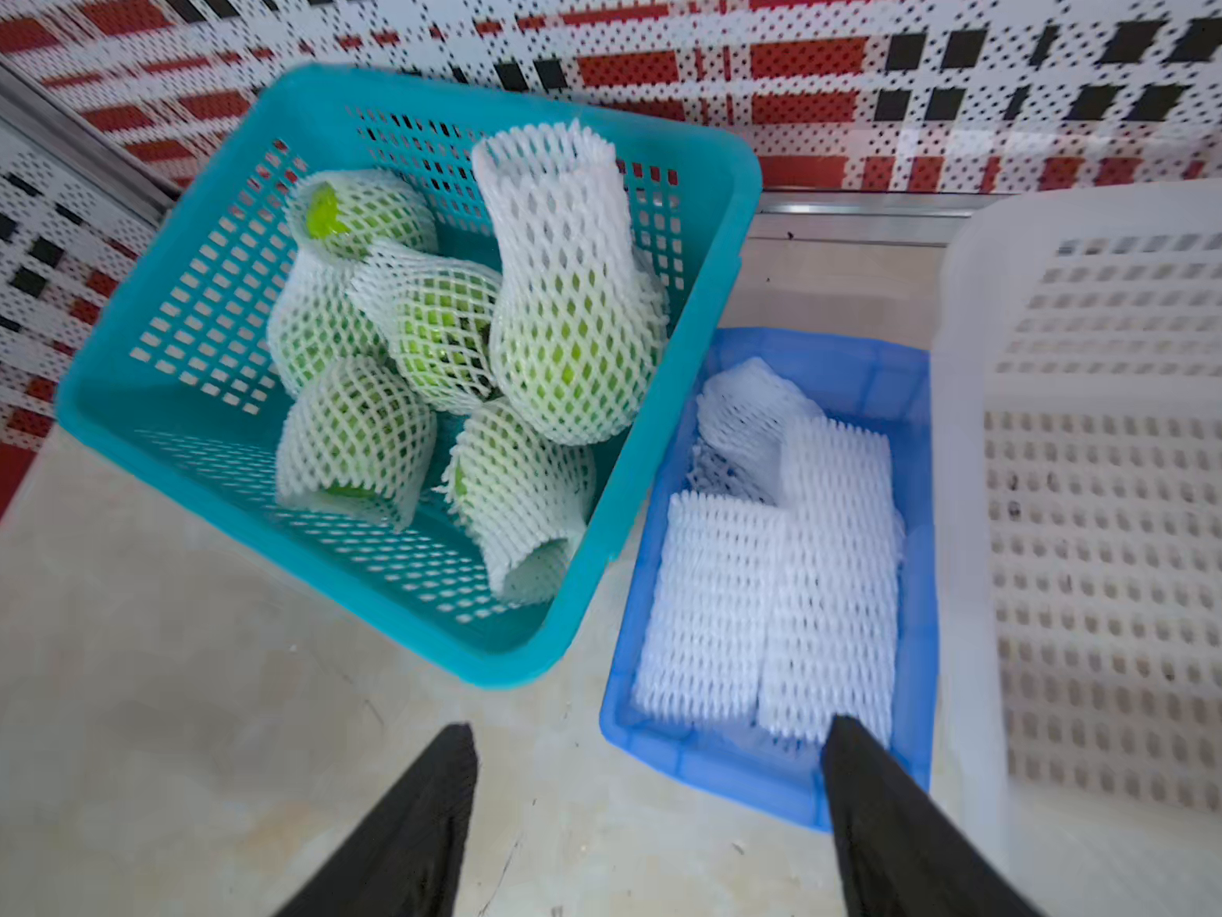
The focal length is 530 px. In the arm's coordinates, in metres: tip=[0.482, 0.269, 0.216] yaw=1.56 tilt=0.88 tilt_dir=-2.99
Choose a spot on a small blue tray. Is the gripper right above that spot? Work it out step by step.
Small blue tray: pixel (694, 767)
Spot straight below the gripper: (707, 725)
Offset right in the picture ≈ -0.005 m
Offset up in the picture ≈ -0.015 m
Picture right, in the arm's axes = (cos(yaw), sin(yaw)) = (cos(1.56), sin(1.56)) = (0.011, 1.000)
Picture up, in the arm's axes = (-sin(yaw), cos(yaw)) = (-1.000, 0.011)
Move = offset right · picture right + offset up · picture up = -0.005 · (0.011, 1.000) + (-0.015) · (-1.000, 0.011) = (0.015, -0.005) m
New position = tip + move = (0.482, 0.269) + (0.015, -0.005) = (0.497, 0.264) m
Distance to move = √(0.015² + (-0.005)²) = 0.016 m
Lined up (within 0.02 m)? 0.016 < 0.02, so yes
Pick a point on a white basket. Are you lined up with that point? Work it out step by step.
White basket: pixel (1182, 486)
Spot straight below the gripper: (707, 725)
Offset right in the picture ≈ 0.240 m
Offset up in the picture ≈ 0.104 m
Picture right, in the arm's axes = (cos(yaw), sin(yaw)) = (cos(1.56), sin(1.56)) = (0.011, 1.000)
Picture up, in the arm's axes = (-sin(yaw), cos(yaw)) = (-1.000, 0.011)
Move = offset right · picture right + offset up · picture up = 0.240 · (0.011, 1.000) + 0.104 · (-1.000, 0.011) = (-0.101, 0.241) m
New position = tip + move = (0.482, 0.269) + (-0.101, 0.241) = (0.381, 0.510) m
Distance to move = √((-0.101)² + 0.241²) = 0.261 m
Lined up (within 0.02 m)? 0.261 ≥ 0.02, so no
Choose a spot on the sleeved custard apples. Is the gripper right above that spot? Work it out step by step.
Sleeved custard apples: pixel (573, 326)
Spot straight below the gripper: (707, 725)
Offset right in the picture ≈ -0.040 m
Offset up in the picture ≈ 0.139 m
Picture right, in the arm's axes = (cos(yaw), sin(yaw)) = (cos(1.56), sin(1.56)) = (0.011, 1.000)
Picture up, in the arm's axes = (-sin(yaw), cos(yaw)) = (-1.000, 0.011)
Move = offset right · picture right + offset up · picture up = -0.040 · (0.011, 1.000) + 0.139 · (-1.000, 0.011) = (-0.139, -0.038) m
New position = tip + move = (0.482, 0.269) + (-0.139, -0.038) = (0.343, 0.231) m
Distance to move = √((-0.139)² + (-0.038)²) = 0.144 m
Lined up (within 0.02 m)? 0.144 ≥ 0.02, so no
